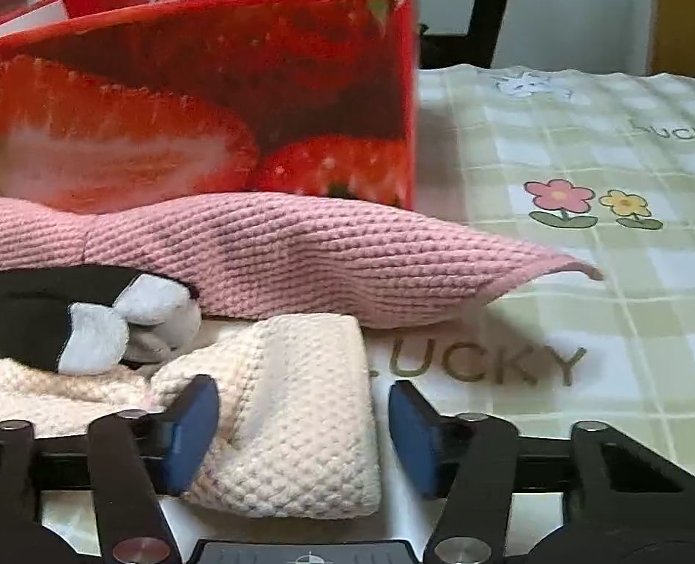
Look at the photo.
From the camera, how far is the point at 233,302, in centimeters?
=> Somewhere near 21.9 cm.
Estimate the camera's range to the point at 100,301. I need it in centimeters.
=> It's 17.9 cm away.
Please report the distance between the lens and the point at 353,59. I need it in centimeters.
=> The point at 353,59 sits about 18.2 cm away.
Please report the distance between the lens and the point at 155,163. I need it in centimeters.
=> Looks like 22.0 cm.
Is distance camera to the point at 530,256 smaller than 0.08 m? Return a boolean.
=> False
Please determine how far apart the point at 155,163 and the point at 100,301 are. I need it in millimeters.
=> I get 72 mm.
